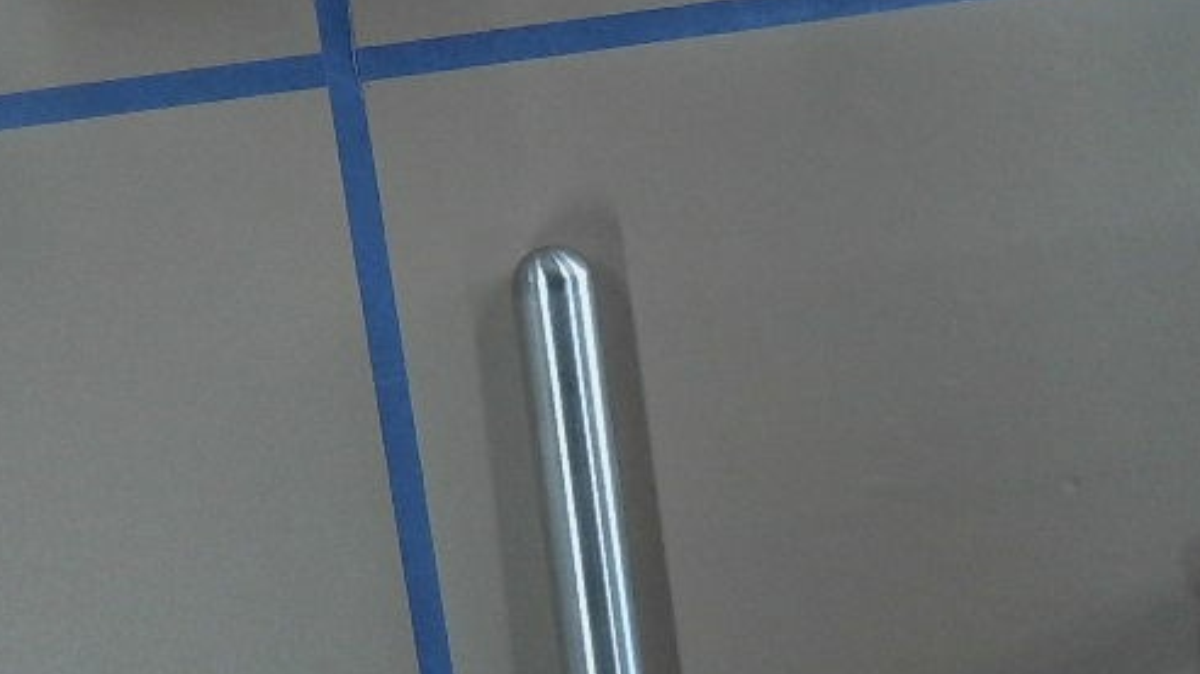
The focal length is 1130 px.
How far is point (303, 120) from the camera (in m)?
0.326
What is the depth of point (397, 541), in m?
0.336
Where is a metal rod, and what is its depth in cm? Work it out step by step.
Pixel: (558, 329)
Edges: (551, 545), (621, 536)
Span in pixels = √((621 - 551)² + (545 - 536)²) = 71 px
Actual span ≈ 2.1 cm
Distance = focal length · actual span / span in pixels = 1130 · 2.1 / 71 = 33.4 cm
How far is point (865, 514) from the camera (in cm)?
35.0
